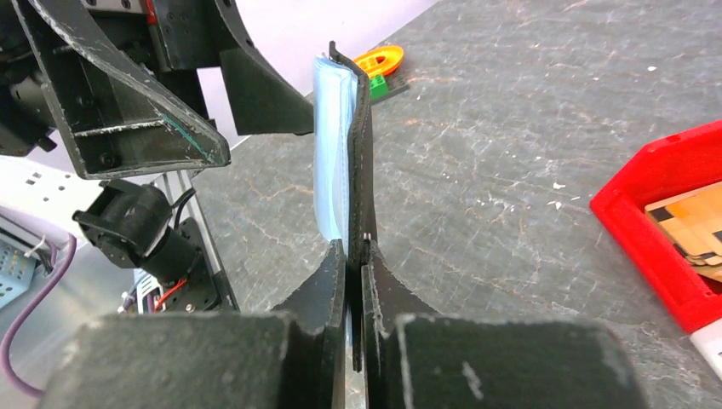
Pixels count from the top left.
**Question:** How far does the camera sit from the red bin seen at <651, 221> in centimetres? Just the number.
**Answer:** 27.3

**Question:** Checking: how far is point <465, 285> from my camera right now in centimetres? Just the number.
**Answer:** 34.5

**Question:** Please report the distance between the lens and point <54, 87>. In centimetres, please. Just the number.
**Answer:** 17.2

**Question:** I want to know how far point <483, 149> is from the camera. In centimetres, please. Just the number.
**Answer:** 44.7

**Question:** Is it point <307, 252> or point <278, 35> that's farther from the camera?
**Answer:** point <278, 35>

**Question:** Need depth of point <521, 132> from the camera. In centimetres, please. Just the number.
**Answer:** 44.0

